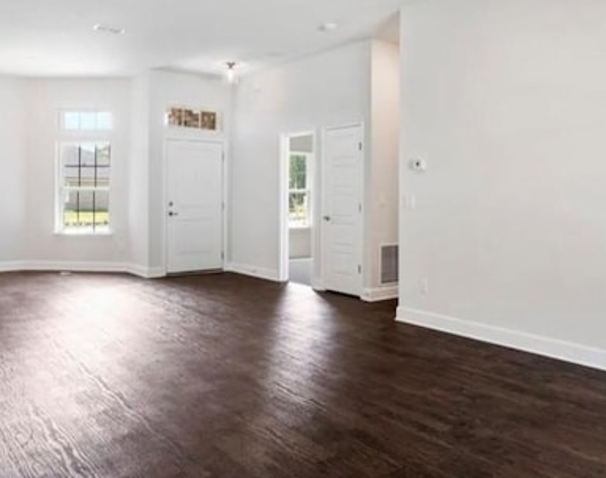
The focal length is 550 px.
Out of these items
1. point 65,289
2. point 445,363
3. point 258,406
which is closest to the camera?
point 258,406

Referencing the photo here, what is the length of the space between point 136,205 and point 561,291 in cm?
666

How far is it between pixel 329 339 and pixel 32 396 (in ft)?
7.67

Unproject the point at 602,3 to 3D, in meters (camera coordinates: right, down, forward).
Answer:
(2.26, -1.77, 3.88)

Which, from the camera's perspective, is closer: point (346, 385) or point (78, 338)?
point (346, 385)

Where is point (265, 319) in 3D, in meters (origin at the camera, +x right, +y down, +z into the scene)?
(-0.37, 0.81, 5.80)

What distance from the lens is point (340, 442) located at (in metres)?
3.00

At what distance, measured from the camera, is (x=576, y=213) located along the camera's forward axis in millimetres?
4174

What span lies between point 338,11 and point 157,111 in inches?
155

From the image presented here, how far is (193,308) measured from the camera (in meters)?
6.39

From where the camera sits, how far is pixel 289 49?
7.12 meters

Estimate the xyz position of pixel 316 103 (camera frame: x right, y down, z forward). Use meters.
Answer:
(0.19, -1.88, 7.40)

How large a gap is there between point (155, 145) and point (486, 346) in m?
5.90

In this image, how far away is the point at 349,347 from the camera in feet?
15.5

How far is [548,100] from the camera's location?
4.28 meters

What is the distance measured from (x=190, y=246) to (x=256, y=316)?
10.9 ft

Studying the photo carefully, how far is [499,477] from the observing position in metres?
2.64

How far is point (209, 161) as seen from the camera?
9.00 m

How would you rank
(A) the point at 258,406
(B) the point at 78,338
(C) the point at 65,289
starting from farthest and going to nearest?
(C) the point at 65,289 → (B) the point at 78,338 → (A) the point at 258,406

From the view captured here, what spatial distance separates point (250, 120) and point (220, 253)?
2.24 metres

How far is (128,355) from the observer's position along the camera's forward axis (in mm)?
4619

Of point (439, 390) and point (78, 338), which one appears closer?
point (439, 390)

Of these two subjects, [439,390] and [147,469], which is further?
[439,390]
